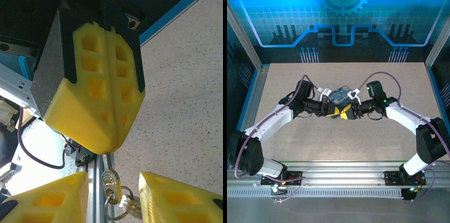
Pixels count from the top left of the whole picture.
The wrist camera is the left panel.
How far are the gripper fingertips from the key @ <111, 175>? In centimeters, please.

0.4 centimeters

